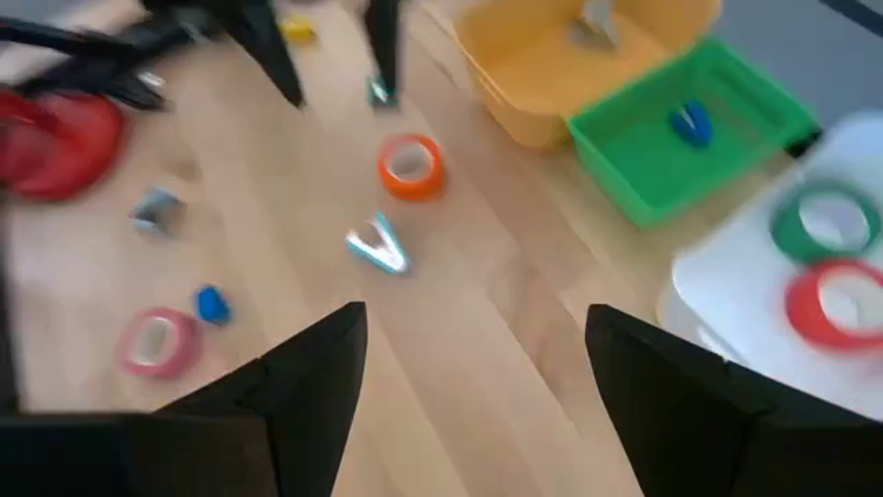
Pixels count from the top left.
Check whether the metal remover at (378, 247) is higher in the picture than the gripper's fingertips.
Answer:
Yes.
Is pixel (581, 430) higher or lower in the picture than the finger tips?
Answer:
In the picture, pixel (581, 430) appears lower than the finger tips.
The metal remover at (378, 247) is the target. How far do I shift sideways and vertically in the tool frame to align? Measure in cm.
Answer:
In the gripper's own frame, pointing the fingers straight at the metal remover at (378, 247) calls for a shift of 7 cm to the left and 9 cm down.
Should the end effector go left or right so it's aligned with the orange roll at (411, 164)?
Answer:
The orange roll at (411, 164) is positioned to the gripper's left.
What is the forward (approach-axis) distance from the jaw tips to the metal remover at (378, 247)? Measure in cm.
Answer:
The approach depth from the fingertips to the metal remover at (378, 247) is about 30 cm.
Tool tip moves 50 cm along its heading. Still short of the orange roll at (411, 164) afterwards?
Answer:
No.
